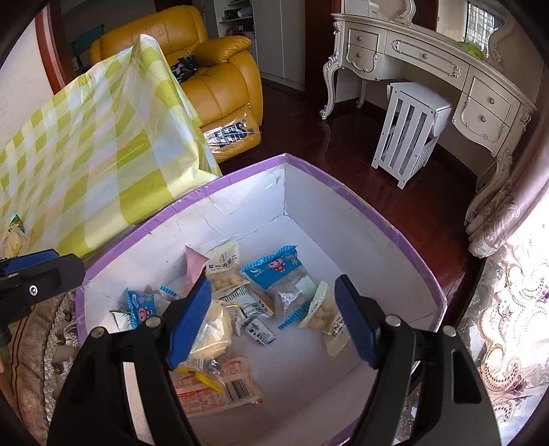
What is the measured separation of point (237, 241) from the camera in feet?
1.002

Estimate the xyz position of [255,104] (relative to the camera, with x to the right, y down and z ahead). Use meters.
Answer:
(-0.096, -0.634, 0.969)

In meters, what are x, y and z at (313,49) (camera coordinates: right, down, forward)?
(0.280, -1.236, 1.084)

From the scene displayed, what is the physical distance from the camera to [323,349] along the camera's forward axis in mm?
216

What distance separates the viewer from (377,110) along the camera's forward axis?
1355 mm

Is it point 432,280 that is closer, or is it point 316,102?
point 432,280

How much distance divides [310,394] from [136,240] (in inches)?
10.26

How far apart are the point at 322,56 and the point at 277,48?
2.385ft

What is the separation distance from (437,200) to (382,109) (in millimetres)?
880

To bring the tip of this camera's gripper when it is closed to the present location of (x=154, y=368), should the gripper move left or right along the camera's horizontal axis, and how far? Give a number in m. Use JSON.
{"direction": "left", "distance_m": 0.037}

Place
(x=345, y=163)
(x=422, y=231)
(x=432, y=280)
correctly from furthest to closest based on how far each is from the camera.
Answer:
(x=345, y=163) → (x=422, y=231) → (x=432, y=280)

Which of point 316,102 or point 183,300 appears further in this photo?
point 316,102

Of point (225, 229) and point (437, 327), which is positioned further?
point (225, 229)

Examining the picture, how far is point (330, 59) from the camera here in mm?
956

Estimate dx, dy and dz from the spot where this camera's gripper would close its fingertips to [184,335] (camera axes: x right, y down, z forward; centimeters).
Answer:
(-3.7, 0.8, -5.6)

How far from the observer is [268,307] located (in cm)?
23.6

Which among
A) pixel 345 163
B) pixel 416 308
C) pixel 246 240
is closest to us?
pixel 416 308

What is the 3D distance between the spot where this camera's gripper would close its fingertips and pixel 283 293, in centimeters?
10.4

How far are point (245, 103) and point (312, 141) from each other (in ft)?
1.572

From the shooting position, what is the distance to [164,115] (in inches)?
8.28

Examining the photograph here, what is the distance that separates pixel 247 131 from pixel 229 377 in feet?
3.317

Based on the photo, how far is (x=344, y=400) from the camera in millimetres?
163

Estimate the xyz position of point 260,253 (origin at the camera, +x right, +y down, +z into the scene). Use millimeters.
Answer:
(-19, 38, 295)

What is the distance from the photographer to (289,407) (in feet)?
0.579

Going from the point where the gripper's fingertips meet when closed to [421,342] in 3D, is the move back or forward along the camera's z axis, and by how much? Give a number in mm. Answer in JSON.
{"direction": "back", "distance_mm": 71}

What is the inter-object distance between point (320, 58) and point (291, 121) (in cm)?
53.4

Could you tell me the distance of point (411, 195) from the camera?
3.064 ft
